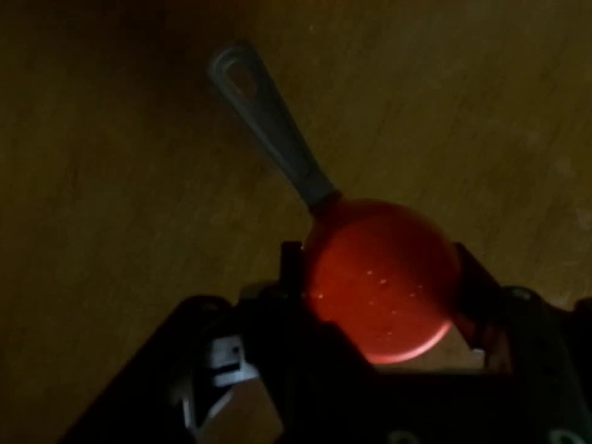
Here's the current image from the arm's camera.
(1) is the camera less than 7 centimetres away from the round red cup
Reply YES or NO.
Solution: NO
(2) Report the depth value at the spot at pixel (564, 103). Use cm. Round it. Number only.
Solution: 24
